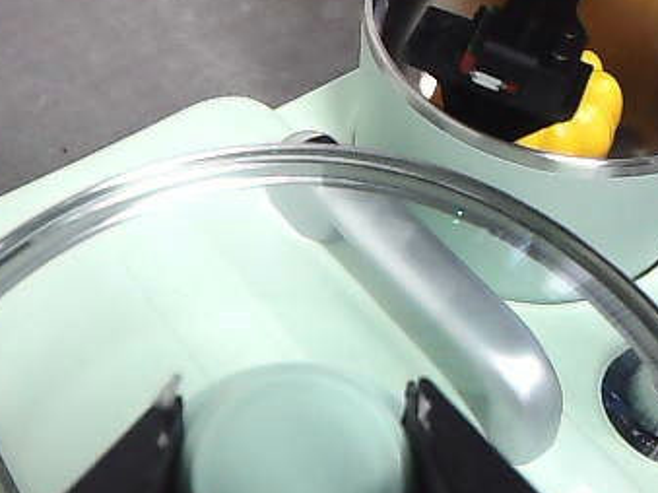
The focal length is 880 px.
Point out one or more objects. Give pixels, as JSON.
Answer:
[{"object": "glass lid", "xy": [282, 418]}]

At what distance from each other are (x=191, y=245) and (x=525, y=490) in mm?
258

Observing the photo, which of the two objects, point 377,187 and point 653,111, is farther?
point 653,111

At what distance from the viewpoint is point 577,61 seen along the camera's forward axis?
33.4 cm

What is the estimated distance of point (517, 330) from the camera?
28.0cm

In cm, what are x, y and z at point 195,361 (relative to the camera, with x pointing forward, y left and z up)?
(30.9, 4.7, -4.0)

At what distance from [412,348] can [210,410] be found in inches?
8.12

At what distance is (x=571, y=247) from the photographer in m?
0.17

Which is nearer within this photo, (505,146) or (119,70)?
(505,146)

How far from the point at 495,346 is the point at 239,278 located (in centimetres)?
10.2

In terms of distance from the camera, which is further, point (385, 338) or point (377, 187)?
point (385, 338)

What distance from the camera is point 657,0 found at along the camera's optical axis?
0.40 metres

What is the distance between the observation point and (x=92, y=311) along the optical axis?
1.048 ft

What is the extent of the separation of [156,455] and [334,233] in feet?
0.74

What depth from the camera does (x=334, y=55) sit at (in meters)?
0.54

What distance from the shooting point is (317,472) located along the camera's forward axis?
0.350 feet

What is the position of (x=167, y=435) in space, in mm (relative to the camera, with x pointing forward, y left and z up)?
(106, 19, -23)

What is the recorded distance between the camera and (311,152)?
0.559 ft
